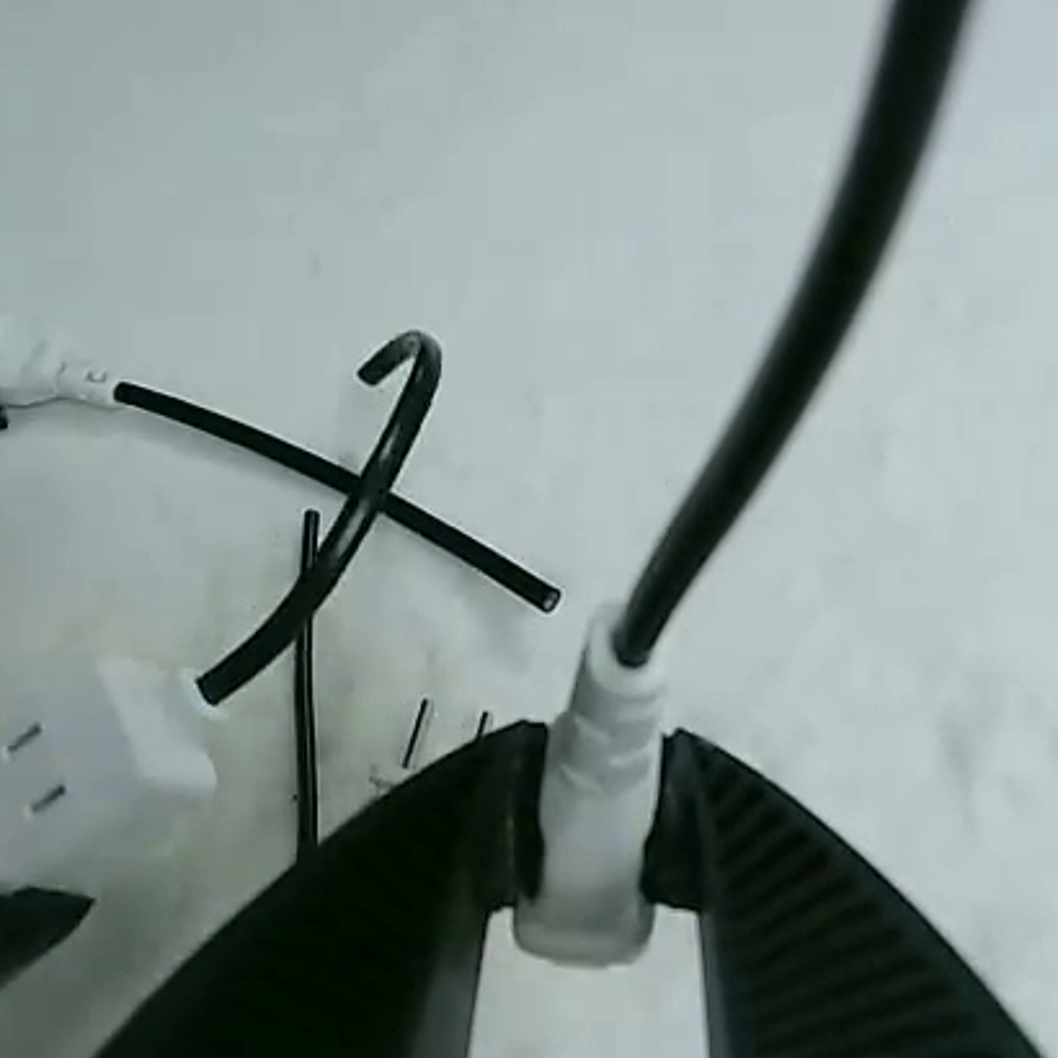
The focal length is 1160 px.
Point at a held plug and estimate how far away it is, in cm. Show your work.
Position in the image: (584, 863)
Edges: (542, 774), (657, 795)
Size in pixels = √((657 - 542)² + (795 - 774)²) = 117 px
Physical size ≈ 1.3 cm
Depth = focal length × physical size / size in pixels = 1160 × 1.3 / 117 = 12.9 cm
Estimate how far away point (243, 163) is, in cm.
31.8
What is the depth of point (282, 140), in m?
0.320
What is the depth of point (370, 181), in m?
0.310
